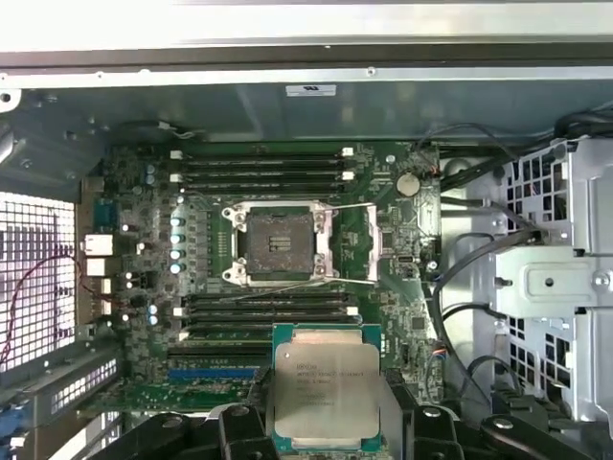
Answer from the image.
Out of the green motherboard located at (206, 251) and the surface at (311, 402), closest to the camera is the surface at (311, 402).
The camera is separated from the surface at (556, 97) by 24.2cm.
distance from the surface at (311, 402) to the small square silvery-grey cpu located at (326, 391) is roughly 0.7cm
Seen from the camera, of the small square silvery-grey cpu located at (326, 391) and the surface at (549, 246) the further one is the surface at (549, 246).
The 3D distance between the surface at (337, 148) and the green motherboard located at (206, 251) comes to 14.7cm.
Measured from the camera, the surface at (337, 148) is 33.8cm away.
